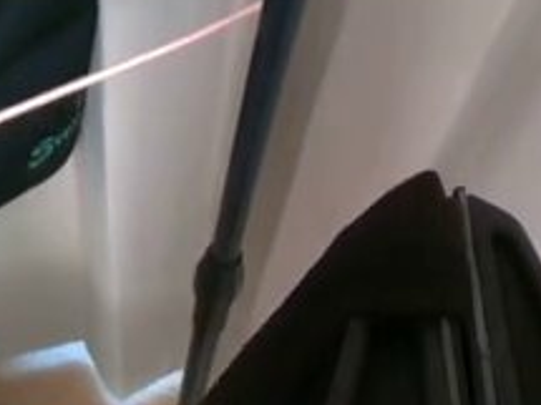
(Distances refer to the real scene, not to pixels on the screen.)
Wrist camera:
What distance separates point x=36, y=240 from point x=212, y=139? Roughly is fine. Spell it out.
thirty-six centimetres
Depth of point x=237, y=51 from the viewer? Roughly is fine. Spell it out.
seventy-eight centimetres
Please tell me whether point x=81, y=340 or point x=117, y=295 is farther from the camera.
point x=81, y=340
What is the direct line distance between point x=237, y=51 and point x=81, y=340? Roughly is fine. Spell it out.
seventy-six centimetres
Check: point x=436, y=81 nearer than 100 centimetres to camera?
yes
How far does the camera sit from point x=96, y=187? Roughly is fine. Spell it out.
ninety-three centimetres
